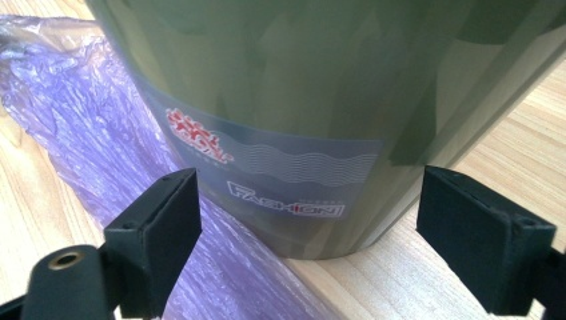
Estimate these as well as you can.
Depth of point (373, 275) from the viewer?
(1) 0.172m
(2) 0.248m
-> 1
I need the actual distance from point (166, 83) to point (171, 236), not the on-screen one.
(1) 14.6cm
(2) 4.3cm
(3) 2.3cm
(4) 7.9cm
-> 2
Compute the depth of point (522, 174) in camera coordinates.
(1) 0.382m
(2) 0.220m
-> 2
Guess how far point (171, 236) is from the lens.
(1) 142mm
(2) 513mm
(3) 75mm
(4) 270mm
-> 3
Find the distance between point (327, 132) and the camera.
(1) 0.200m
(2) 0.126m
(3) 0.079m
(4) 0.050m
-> 3
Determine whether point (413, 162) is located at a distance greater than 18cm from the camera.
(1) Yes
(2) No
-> 2
